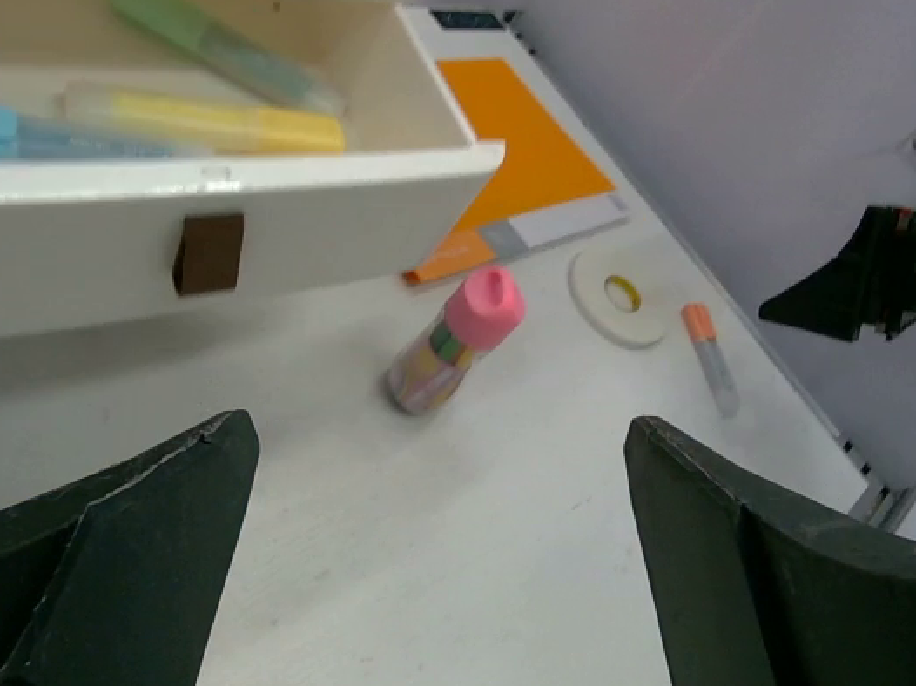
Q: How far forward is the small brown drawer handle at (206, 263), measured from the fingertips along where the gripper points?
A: 96 mm ahead.
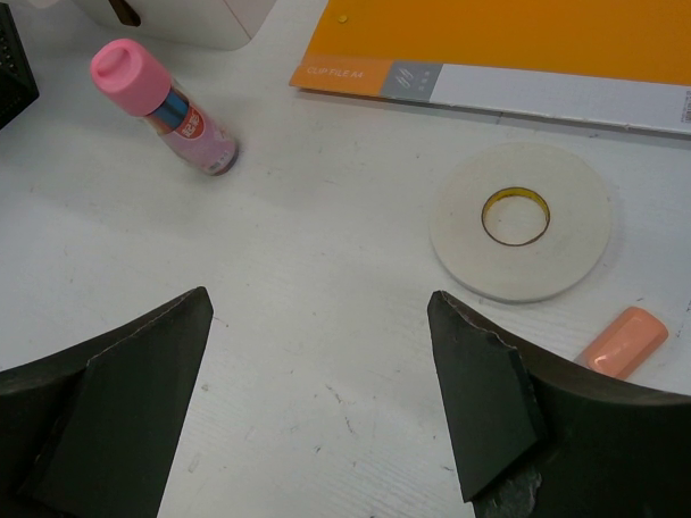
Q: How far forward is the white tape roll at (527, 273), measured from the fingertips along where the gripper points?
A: 82 mm ahead.
